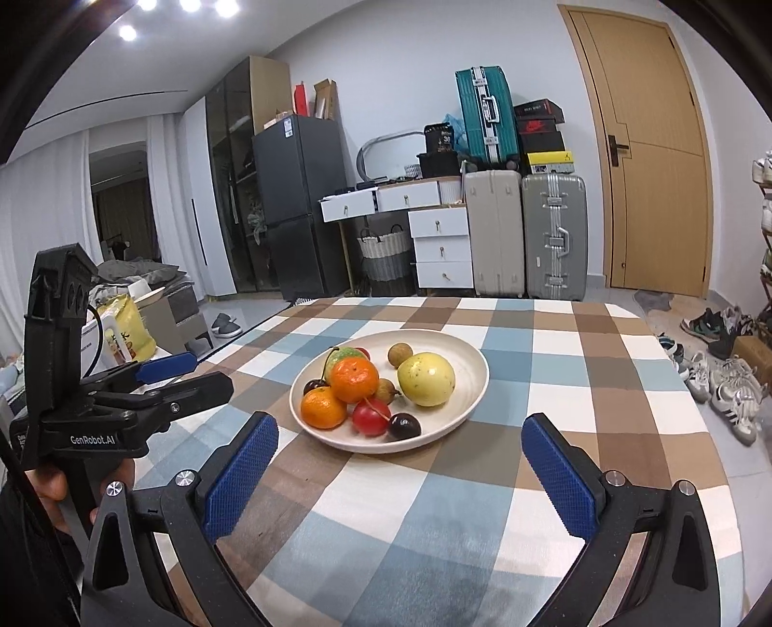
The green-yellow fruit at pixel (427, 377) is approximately 0.057 metres in width.
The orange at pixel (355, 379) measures 0.050 metres across.
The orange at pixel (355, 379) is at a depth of 0.294 metres.
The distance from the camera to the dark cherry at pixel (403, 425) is 0.263 metres.
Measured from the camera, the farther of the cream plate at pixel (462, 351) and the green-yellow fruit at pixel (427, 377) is the cream plate.
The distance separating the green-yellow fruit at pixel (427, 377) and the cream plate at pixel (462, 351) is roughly 0.114 metres.
